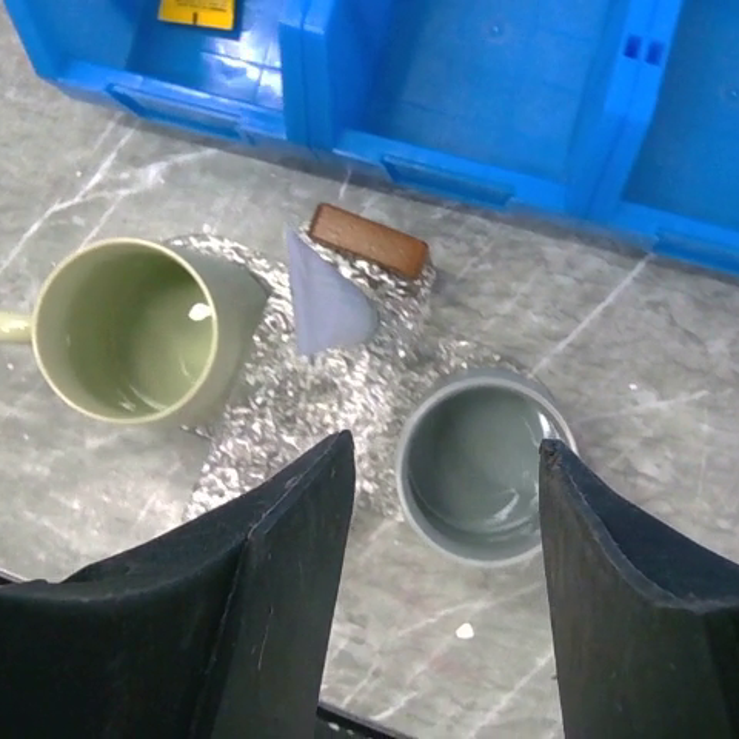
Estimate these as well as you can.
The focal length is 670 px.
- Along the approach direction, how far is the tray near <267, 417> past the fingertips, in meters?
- 0.12 m in the pointing direction.
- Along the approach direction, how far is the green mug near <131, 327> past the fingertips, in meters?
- 0.19 m in the pointing direction.
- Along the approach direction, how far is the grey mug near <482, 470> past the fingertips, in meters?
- 0.13 m in the pointing direction.
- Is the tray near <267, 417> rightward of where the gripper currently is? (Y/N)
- N
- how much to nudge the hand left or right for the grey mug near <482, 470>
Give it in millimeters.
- It's 14 mm to the right.
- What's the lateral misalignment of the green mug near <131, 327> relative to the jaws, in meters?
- Best guess: 0.19 m to the left.
